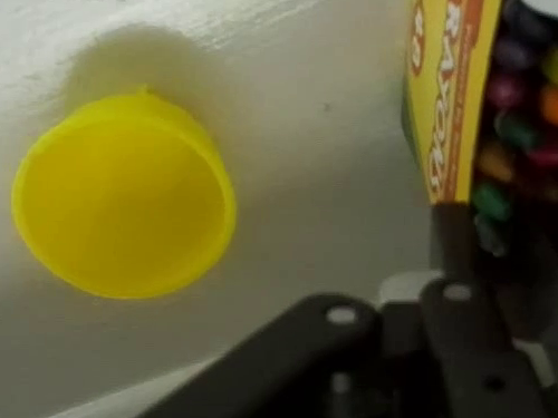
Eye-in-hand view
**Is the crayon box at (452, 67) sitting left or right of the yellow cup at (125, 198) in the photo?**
right

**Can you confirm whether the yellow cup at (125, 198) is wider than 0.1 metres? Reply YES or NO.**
NO

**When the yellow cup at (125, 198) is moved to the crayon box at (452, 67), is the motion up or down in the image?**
up

